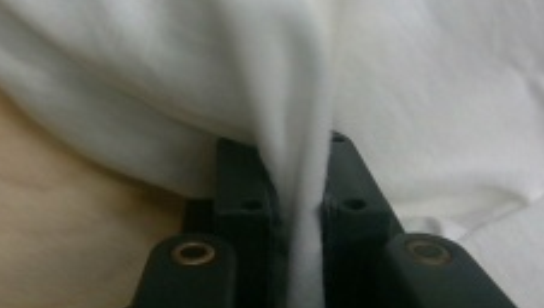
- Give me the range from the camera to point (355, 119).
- I'd estimate 11.3 cm.
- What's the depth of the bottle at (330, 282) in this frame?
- I can't tell, because I don't see any bottle.
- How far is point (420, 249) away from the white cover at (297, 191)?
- Best guess: 2.2 cm.
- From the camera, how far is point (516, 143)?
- It's about 12.3 cm away.
